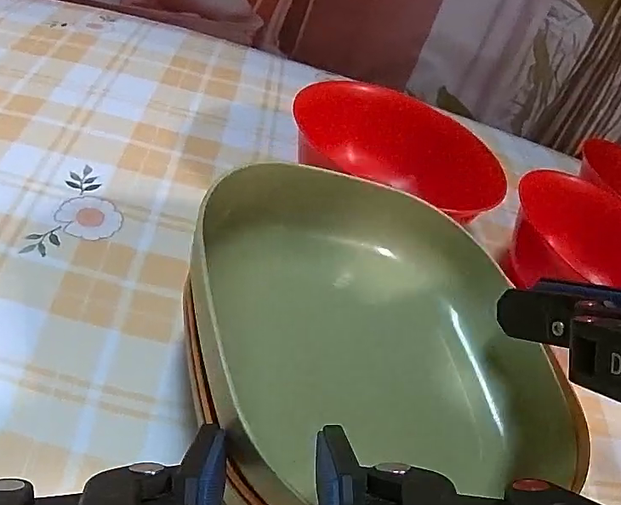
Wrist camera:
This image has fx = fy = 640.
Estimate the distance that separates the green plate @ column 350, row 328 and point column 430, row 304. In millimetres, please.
40
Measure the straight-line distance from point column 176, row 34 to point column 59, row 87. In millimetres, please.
142
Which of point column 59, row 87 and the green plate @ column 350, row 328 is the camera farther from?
point column 59, row 87
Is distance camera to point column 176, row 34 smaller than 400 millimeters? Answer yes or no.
No
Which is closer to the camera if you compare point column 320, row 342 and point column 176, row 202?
point column 320, row 342
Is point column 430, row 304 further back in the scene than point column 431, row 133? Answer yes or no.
No
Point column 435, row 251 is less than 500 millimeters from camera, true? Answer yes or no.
Yes
